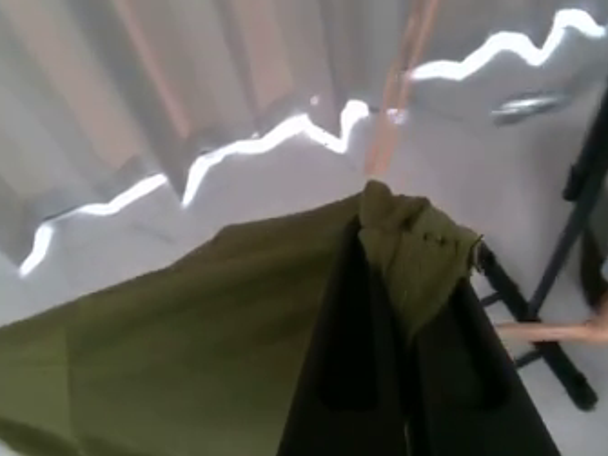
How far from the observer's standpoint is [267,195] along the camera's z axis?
56.67 inches

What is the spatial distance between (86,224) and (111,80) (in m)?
0.430

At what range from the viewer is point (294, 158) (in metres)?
1.481

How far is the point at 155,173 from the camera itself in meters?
1.434

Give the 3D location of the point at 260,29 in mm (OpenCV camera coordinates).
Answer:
(-90, -418, 1263)

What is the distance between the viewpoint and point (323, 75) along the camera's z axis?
4.355 feet

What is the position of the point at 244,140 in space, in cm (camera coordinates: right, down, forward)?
(-14.7, -21.7, 150.0)

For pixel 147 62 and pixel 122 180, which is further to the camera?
pixel 122 180

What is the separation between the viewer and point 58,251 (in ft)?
4.737

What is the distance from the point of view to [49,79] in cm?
117.2

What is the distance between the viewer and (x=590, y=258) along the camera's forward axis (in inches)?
44.08

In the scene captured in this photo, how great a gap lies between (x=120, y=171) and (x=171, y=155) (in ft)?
0.457

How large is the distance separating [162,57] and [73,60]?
177 millimetres

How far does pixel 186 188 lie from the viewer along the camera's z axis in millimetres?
1464

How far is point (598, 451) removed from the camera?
3.353 feet

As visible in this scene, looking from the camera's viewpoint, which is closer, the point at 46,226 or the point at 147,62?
the point at 147,62

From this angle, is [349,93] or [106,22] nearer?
[106,22]

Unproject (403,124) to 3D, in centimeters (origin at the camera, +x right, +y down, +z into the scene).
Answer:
(25.3, -25.8, 147.8)

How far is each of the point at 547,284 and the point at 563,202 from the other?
353 millimetres

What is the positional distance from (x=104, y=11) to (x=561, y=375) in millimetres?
1083

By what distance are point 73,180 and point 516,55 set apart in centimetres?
115.8
